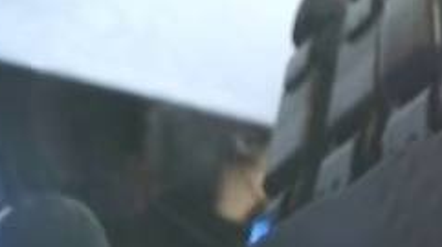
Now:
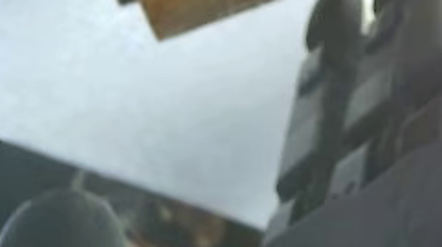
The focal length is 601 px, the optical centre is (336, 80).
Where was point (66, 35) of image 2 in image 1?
out of view
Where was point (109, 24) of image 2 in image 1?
out of view
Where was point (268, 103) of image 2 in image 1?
[296, 0]
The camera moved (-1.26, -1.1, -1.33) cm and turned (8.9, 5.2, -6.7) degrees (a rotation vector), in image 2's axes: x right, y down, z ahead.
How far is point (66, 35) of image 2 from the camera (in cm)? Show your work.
In image 1: out of view, so can't triangulate
Depth: about 25.9 cm
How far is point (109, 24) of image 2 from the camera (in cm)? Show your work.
In image 1: out of view, so can't triangulate
Depth: about 26.4 cm
